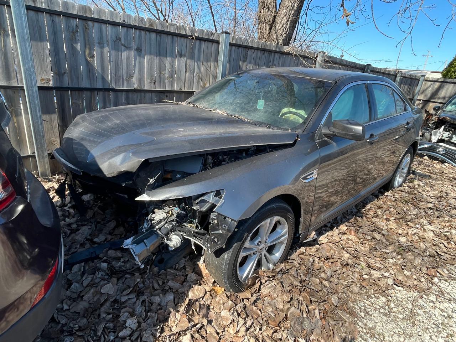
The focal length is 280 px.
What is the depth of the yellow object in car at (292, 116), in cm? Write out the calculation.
Edges: (281, 110), (305, 118)
Physical span ~ 25.9 cm
Span in the image = sqrt((305 - 281)**2 + (118 - 110)**2) = 25 px
Distance = focal length * physical span / span in the image = 280 * 25.9 / 25 = 290.1 cm
